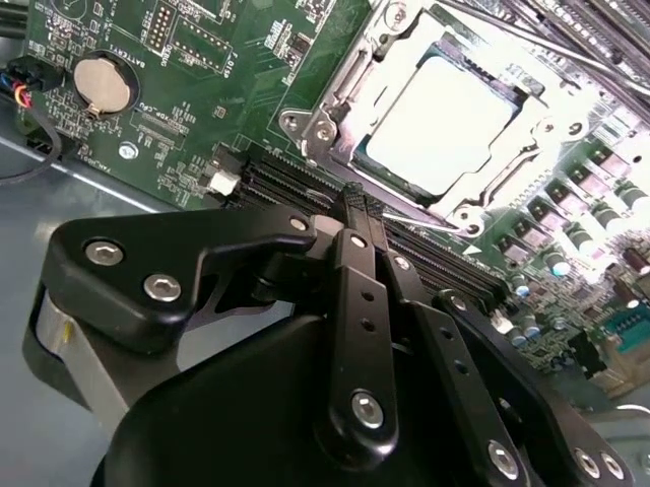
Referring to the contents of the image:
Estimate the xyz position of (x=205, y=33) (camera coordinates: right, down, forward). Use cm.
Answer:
(-4.1, -7.3, 14.0)

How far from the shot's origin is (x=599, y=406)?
0.21 meters

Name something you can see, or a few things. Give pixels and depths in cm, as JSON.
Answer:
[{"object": "board", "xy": [202, 91], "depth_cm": 15.1}]

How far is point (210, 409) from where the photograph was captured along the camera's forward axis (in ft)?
0.19

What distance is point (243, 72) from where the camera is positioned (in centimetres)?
14.7

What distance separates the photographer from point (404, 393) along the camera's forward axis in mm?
80

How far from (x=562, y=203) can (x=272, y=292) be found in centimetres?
12.9

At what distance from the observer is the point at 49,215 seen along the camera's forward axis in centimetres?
14.8

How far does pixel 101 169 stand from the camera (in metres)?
0.17

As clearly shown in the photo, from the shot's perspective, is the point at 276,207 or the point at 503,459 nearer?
the point at 503,459

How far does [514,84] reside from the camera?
0.14 m

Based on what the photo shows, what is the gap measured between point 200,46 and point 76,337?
0.11 metres

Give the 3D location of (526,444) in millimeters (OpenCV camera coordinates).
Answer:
(44, 44, 86)

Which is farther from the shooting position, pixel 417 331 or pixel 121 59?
pixel 121 59

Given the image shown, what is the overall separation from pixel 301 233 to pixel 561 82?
0.364 ft

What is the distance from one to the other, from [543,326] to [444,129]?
5.38 inches

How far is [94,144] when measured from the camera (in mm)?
166
